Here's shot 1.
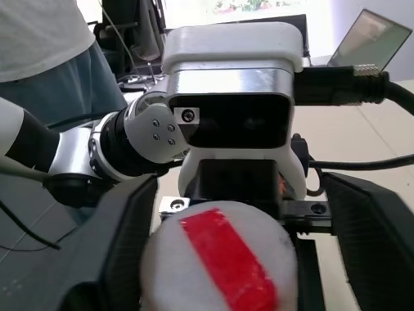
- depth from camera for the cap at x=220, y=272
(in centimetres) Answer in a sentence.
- The range from the camera to the cap at x=220, y=272 is 7.5 centimeters.
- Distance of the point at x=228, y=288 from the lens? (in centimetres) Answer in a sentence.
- Measured from the camera, the point at x=228, y=288 is 7.2 centimeters away.
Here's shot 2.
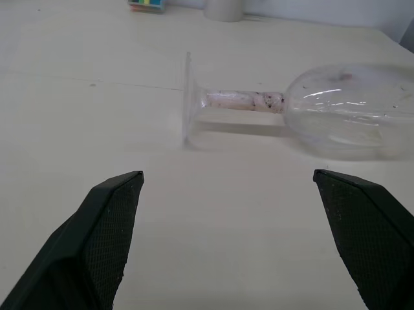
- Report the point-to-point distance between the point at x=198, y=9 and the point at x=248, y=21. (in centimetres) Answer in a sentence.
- The segment joining the point at x=198, y=9 and the point at x=248, y=21 has a length of 11.7 centimeters.
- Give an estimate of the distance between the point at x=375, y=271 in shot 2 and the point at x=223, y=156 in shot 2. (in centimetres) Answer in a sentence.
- As the crow flies, the point at x=375, y=271 in shot 2 to the point at x=223, y=156 in shot 2 is 16.2 centimeters.
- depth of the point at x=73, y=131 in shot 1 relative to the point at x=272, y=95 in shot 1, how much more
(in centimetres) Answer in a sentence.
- Taking the point at x=272, y=95 in shot 1 as the reference, the point at x=73, y=131 in shot 1 is farther away by 20.9 centimeters.
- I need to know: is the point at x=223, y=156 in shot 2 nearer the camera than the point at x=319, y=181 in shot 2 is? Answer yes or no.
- no
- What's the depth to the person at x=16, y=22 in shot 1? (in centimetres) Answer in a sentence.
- The camera is separated from the person at x=16, y=22 in shot 1 by 85.1 centimeters.
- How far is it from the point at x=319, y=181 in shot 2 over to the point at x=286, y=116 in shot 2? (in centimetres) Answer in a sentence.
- The vector from the point at x=319, y=181 in shot 2 to the point at x=286, y=116 in shot 2 has a length of 13.2 centimeters.
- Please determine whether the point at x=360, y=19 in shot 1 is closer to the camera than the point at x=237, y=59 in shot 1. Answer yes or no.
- no
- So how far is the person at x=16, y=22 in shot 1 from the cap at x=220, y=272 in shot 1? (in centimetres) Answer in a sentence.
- From the person at x=16, y=22 in shot 1 to the cap at x=220, y=272 in shot 1 it is 100.3 centimeters.
